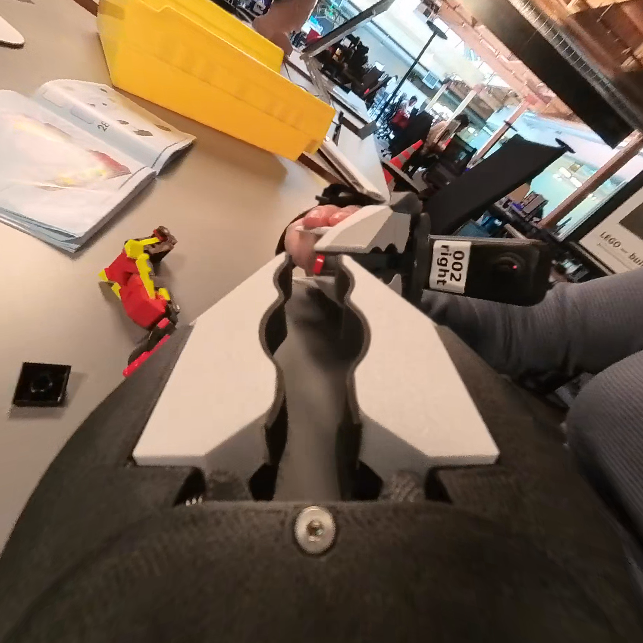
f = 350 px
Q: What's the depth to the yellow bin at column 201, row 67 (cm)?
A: 37.8 centimeters from the camera.
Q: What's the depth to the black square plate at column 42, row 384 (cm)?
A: 14.2 centimeters from the camera.
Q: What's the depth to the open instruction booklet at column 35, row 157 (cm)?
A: 21.2 centimeters from the camera.
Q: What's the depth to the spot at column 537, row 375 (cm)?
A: 40.6 centimeters from the camera.
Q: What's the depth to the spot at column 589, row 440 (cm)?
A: 28.4 centimeters from the camera.
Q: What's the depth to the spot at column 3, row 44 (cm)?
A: 29.3 centimeters from the camera.
